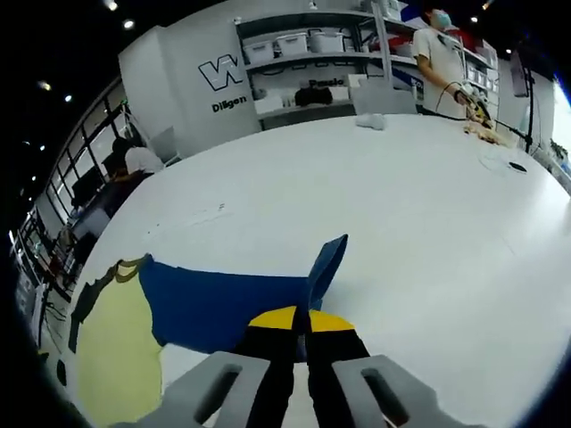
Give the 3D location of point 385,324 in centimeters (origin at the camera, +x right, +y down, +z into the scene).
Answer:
(9.3, 10.4, 15.9)

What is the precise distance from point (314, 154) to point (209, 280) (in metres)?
0.405

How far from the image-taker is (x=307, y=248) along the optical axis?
0.257 meters

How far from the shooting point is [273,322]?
0.296ft

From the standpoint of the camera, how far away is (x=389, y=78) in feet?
4.506

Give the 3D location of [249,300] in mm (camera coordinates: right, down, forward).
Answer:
(-55, 92, 204)

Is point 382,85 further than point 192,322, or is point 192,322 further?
point 382,85

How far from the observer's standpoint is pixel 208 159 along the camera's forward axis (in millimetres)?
687

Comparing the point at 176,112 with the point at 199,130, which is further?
the point at 199,130

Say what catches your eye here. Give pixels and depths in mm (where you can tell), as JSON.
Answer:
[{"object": "cable", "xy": [487, 135]}, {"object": "blue sleeve", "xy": [233, 299], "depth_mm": 210}]

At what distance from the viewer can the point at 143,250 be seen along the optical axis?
0.329 meters

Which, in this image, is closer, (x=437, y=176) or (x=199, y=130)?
(x=437, y=176)

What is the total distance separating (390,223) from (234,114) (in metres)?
2.435

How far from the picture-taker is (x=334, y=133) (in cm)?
61.0

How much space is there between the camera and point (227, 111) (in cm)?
198.3

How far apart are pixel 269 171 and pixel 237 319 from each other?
14.16 inches

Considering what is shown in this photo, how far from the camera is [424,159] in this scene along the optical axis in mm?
387

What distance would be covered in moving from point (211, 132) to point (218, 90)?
58.3 cm
